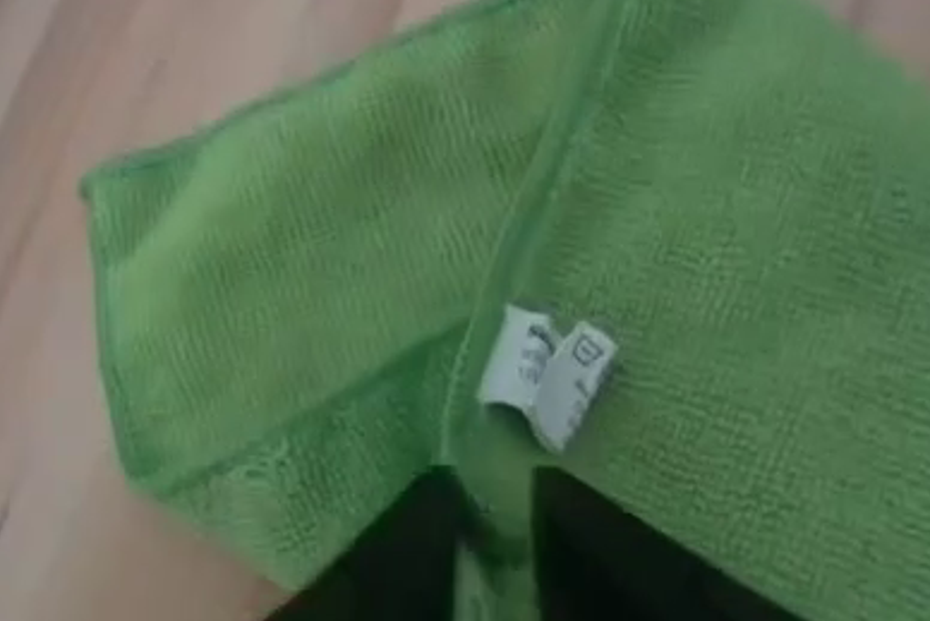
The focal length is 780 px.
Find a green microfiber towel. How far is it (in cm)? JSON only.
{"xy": [631, 154], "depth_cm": 14.7}
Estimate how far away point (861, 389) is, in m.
0.13
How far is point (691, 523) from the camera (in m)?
0.13
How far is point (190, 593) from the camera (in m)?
0.15
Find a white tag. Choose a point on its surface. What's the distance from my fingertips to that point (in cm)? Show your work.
Where the fingertips would meet: pixel (509, 512), depth ≈ 11.0 cm
White tag: pixel (523, 344), depth ≈ 13.6 cm
Ahead = object depth - fingertip depth = 13.6 - 11.0 = 2.6 cm
Right of the fingertips ≈ 0.5 cm
Down from the fingertips ≈ -2.5 cm
Distance = sqrt(ahead^2 + right^2 + down^2) = sqrt(2.6^2 + 0.5^2 + (-2.5)^2) = 3.6 cm
